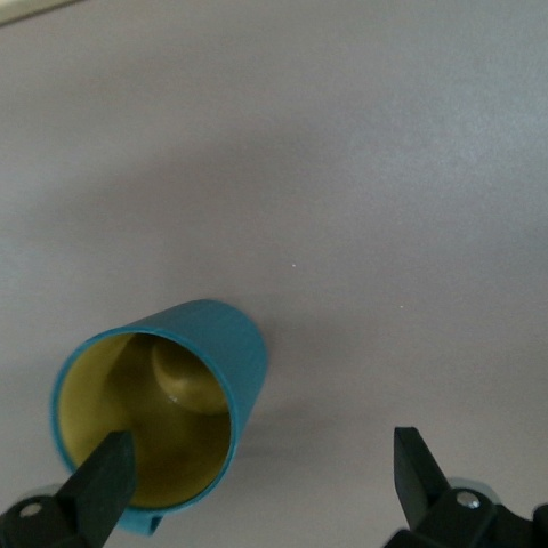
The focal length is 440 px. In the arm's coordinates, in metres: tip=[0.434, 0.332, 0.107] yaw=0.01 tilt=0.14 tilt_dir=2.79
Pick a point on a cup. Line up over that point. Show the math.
Cup: at (172, 377)
Spot straight below the gripper: (297, 360)
Error right in the image ≈ -0.073 m
Error up in the image ≈ -0.006 m
Image right, in the arm's axes = (cos(yaw), sin(yaw)) = (cos(0.01), sin(0.01)) = (1.000, 0.010)
Image up, in the arm's axes = (-sin(yaw), cos(yaw)) = (-0.010, 1.000)
Move = error right · image right + error up · image up = -0.073 · (1.000, 0.010) + (-0.006) · (-0.010, 1.000) = (-0.073, -0.007) m
New position = tip + move = (0.434, 0.332) + (-0.073, -0.007) = (0.361, 0.325) m
Length of the move = √((-0.073)² + (-0.007)²) = 0.073 m
Lined up already (within 0.02 m)? 0.073 ≥ 0.02, so no
